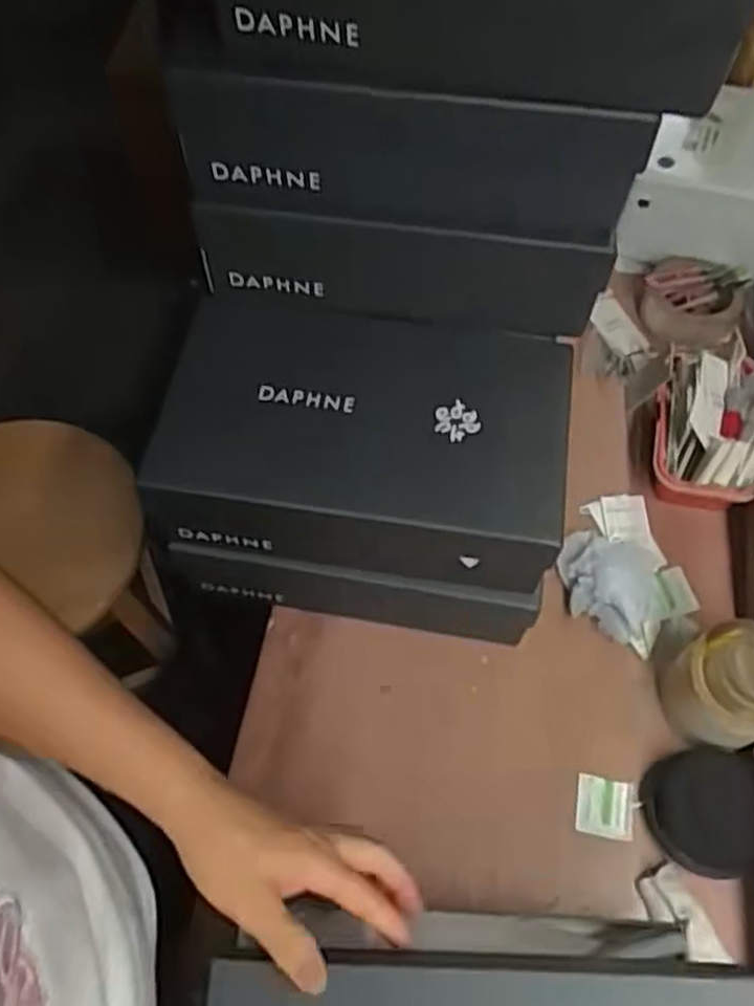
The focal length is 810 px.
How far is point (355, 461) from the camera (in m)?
0.58
